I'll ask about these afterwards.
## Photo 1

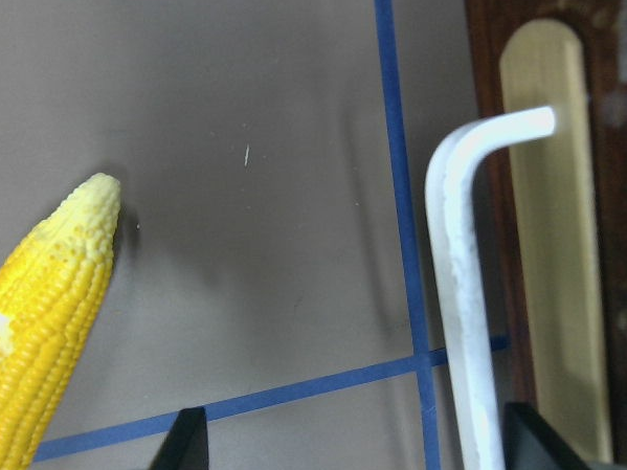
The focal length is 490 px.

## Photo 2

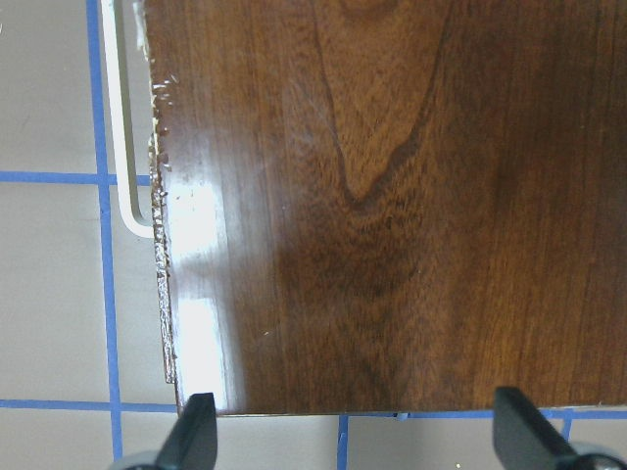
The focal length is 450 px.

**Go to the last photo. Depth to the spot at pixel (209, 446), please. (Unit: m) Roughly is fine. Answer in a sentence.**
From the lens, the spot at pixel (209, 446) is about 0.14 m away.

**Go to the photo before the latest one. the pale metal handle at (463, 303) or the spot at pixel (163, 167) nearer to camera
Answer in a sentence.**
Between the pale metal handle at (463, 303) and the spot at pixel (163, 167), the one closer to the camera is the pale metal handle at (463, 303).

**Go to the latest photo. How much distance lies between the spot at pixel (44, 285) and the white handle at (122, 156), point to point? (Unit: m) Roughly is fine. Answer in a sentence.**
Measured point to point, the spot at pixel (44, 285) and the white handle at (122, 156) are 0.25 m apart.

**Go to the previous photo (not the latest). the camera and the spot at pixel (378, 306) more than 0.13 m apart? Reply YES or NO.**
YES.

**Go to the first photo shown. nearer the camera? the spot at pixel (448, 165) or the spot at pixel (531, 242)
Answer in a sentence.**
Depth-wise, of the spot at pixel (448, 165) and the spot at pixel (531, 242), the nearer is the spot at pixel (448, 165).

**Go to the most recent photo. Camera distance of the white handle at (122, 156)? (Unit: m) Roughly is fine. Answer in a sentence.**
From where the picture was taken, the white handle at (122, 156) is about 0.28 m away.

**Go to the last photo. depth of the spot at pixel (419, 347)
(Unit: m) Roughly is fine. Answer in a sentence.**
The depth of the spot at pixel (419, 347) is 0.24 m.

